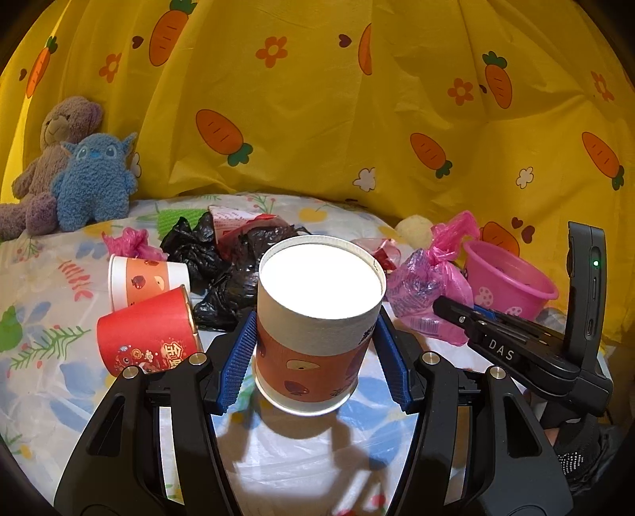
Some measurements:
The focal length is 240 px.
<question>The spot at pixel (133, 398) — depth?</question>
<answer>49 millimetres.</answer>
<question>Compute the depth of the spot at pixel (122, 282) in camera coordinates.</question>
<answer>Maybe 158 millimetres.</answer>
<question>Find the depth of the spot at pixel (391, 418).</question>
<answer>Close to 164 millimetres.</answer>
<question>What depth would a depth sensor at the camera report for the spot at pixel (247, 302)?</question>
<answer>The spot at pixel (247, 302) sits about 206 millimetres away.</answer>
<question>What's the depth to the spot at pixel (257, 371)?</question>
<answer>119 millimetres.</answer>
